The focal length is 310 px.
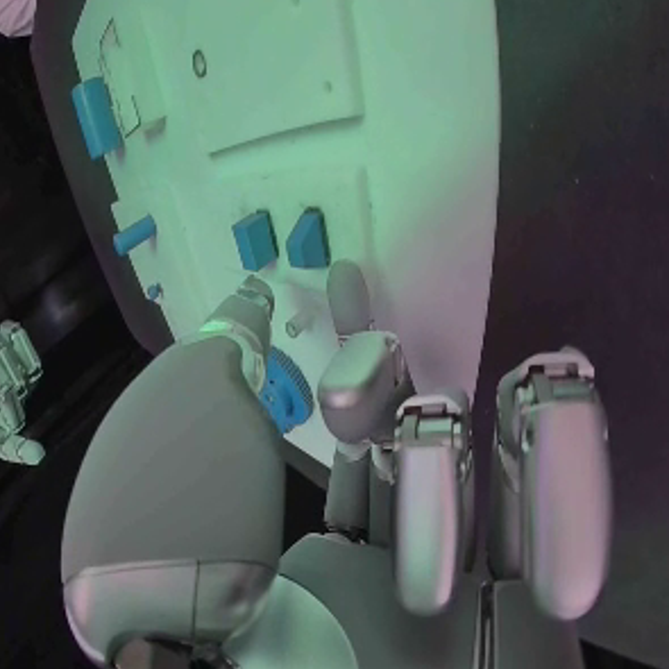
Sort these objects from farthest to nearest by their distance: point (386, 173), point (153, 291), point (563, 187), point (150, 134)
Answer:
point (153, 291) > point (150, 134) > point (386, 173) > point (563, 187)

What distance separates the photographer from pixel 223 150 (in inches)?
6.48

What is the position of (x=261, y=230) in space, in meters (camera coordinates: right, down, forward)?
(-0.037, -0.044, 0.155)

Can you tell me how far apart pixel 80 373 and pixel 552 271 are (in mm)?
1548

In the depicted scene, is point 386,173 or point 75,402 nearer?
point 386,173

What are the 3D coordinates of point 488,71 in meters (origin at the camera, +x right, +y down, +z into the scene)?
(0.050, -0.068, 0.079)

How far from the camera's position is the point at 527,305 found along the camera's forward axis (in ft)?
0.364

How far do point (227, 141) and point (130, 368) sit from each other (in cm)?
129.1

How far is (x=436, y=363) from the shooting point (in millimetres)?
149

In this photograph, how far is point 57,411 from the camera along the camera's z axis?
0.970m

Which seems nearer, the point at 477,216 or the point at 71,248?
the point at 477,216

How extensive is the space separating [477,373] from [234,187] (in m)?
0.150

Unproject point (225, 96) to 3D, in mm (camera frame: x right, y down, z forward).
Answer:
(-54, -98, 134)

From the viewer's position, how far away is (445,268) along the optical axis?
124mm

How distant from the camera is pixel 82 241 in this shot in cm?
97.5

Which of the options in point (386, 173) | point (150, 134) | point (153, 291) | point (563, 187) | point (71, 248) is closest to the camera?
point (563, 187)

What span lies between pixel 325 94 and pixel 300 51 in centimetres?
1.8

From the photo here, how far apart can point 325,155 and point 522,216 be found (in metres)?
0.084

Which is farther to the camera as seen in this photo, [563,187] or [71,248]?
[71,248]

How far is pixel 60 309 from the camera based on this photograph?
0.961m

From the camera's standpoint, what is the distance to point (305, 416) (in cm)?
23.2

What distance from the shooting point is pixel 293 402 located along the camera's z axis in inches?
9.08

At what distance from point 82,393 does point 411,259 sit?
146.6cm
